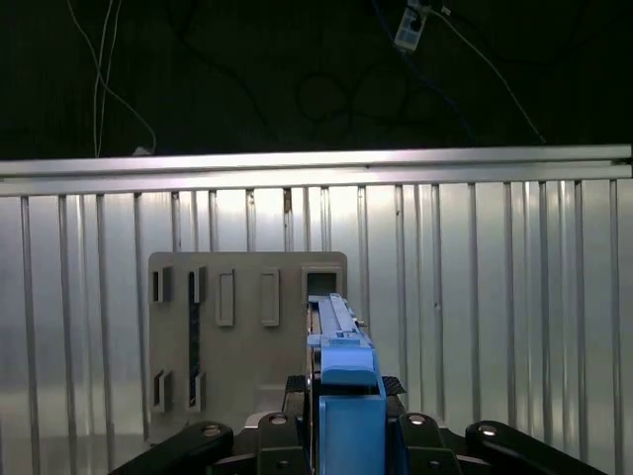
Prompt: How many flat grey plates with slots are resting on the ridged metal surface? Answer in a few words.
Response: Just one

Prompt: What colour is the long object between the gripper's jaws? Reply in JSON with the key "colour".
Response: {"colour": "blue"}

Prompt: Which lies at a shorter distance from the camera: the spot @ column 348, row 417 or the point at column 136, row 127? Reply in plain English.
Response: Should be the spot @ column 348, row 417.

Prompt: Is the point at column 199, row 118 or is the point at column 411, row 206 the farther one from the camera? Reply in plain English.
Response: The point at column 199, row 118 is further.

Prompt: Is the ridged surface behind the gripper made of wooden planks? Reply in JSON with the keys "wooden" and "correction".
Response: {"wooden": false, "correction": "The ridged surface looks like silvery metal, not wood."}

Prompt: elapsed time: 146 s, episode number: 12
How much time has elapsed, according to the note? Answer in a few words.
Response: 146 s

